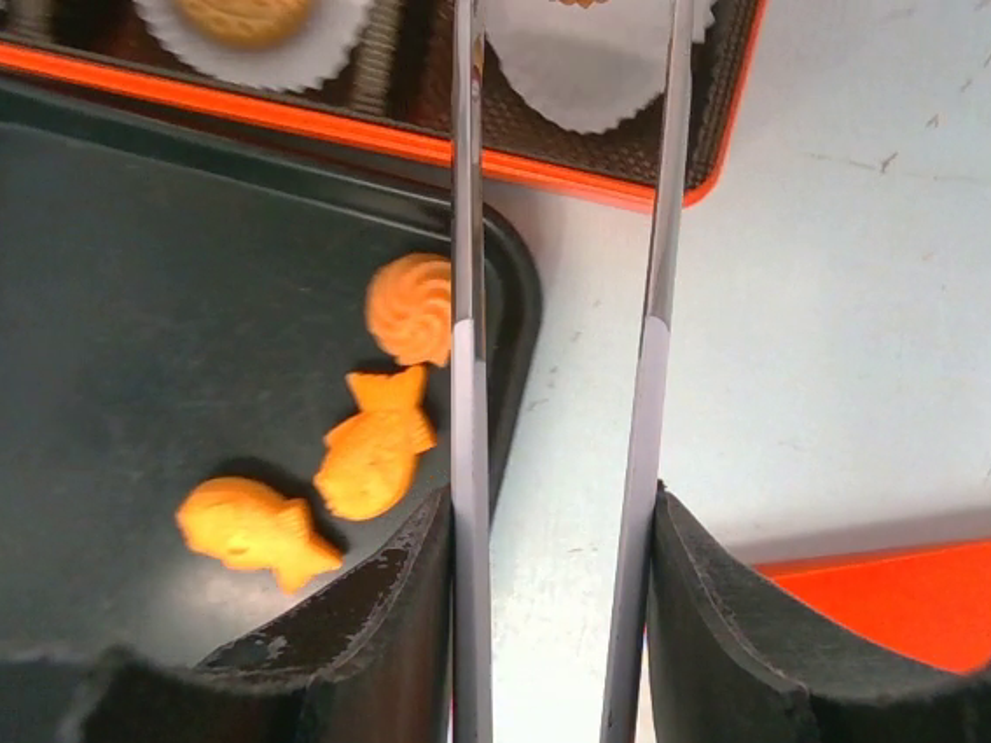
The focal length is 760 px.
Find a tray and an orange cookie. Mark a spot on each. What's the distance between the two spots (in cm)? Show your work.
Tray: pixel (110, 340), depth ~ 28.6 cm
Orange cookie: pixel (409, 296), depth ~ 27.0 cm
Difference in the image plane ~ 11.9 cm
Depth difference = 28.6 - 27.0 = 1.6 cm
Straight-line distance = sqrt(difference in the image plane**2 + depth difference**2) = sqrt(11.9**2 + 1.6**2) = 12.0 cm
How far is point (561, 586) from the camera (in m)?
0.305
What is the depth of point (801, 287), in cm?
27.7
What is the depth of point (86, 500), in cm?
30.1
